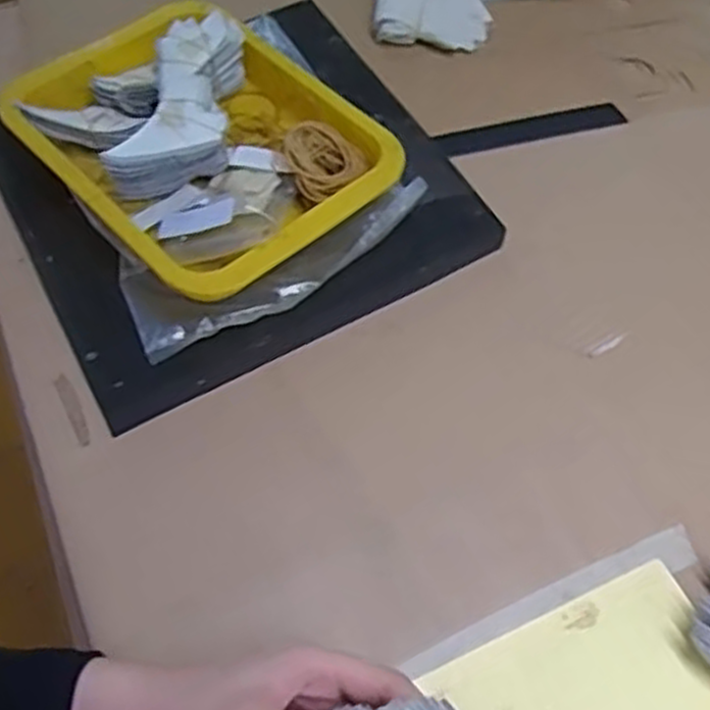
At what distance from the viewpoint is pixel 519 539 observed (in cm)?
49.8

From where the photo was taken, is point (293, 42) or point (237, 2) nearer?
point (293, 42)

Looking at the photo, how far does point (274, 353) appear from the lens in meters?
0.548

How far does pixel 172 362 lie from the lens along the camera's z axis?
52.0cm

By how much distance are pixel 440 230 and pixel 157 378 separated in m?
0.219

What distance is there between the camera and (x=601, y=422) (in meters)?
0.539

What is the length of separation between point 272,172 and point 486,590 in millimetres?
308

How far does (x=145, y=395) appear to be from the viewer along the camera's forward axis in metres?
0.516

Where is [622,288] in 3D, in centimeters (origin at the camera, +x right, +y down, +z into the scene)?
(19.1, -4.8, 59.1)

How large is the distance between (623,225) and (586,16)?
8.80 inches

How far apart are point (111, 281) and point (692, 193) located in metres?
0.435

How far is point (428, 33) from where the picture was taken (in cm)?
69.0

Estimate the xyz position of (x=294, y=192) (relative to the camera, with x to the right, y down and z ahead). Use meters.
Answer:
(-0.043, -0.114, 0.571)

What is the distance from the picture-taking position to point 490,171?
2.116 ft

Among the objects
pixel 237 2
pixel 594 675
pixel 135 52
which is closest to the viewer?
pixel 594 675

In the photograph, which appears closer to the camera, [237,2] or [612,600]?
[612,600]

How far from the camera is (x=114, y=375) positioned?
1.688 feet

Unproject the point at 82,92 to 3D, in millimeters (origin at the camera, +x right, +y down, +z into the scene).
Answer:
(-204, -196, 600)

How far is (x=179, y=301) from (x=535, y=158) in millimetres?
309

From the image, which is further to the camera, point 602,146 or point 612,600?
point 602,146

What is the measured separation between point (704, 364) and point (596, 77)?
0.271 m

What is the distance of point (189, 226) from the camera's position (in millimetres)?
544

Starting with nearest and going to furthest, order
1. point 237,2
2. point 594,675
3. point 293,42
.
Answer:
point 594,675 < point 293,42 < point 237,2
